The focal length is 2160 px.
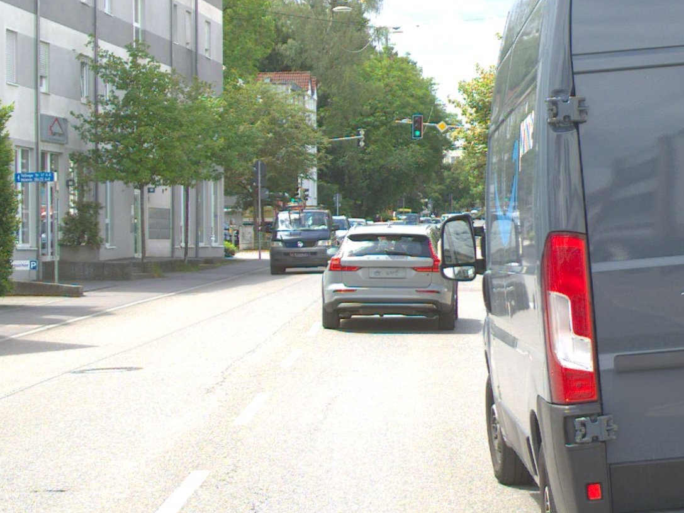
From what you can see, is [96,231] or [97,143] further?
[97,143]

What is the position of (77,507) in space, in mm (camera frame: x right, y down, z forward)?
(-1460, 1371, 11967)

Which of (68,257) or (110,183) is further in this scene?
(110,183)

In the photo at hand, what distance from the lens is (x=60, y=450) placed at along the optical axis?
597 inches

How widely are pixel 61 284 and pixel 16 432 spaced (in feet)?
101

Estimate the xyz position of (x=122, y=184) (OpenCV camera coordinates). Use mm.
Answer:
(-5983, -1966, 58999)

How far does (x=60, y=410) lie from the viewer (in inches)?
724

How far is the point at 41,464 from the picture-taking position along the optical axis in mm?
14284

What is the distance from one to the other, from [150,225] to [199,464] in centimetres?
5426

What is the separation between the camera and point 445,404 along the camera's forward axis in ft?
60.3

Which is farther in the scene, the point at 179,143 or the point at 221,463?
the point at 179,143

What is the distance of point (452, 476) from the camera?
13209 mm

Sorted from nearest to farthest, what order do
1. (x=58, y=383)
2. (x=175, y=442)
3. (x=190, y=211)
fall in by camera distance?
(x=175, y=442)
(x=58, y=383)
(x=190, y=211)

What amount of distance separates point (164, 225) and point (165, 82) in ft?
36.1

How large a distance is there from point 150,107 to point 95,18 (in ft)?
11.7

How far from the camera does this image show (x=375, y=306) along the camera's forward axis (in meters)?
29.2

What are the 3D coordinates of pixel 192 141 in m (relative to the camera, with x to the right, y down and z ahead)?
(-4.13, -3.15, 59.72)

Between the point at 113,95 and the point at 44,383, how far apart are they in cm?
4225

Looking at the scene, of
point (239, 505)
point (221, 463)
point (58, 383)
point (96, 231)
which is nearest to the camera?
point (239, 505)

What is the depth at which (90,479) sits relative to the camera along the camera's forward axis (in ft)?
43.7

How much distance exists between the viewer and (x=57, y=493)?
1272 centimetres

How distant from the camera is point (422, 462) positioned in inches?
550

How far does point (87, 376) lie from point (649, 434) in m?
15.5
